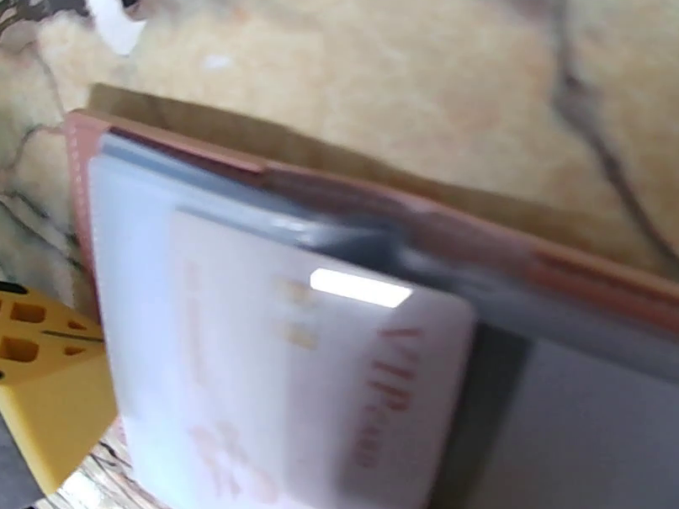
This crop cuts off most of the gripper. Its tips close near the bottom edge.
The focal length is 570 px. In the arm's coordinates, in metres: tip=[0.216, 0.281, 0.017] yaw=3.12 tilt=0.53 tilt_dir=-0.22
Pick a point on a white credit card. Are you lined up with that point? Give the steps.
White credit card: pixel (336, 397)
Spot straight below the gripper: (380, 487)
Offset right in the picture ~ -0.008 m
Offset up in the picture ~ 0.018 m
Picture right, in the arm's axes = (cos(yaw), sin(yaw)) = (cos(3.12), sin(3.12)) = (-1.000, 0.022)
Picture up, in the arm's axes = (-sin(yaw), cos(yaw)) = (-0.022, -1.000)
Move = offset right * picture right + offset up * picture up = -0.008 * (-1.000, 0.022) + 0.018 * (-0.022, -1.000) = (0.008, -0.018) m
New position = tip + move = (0.216, 0.281) + (0.008, -0.018) = (0.224, 0.263) m
Distance to move = sqrt(0.008**2 + (-0.018)**2) = 0.01970 m
Lined up (within 0.02 m)? 0.01970 < 0.02, so yes
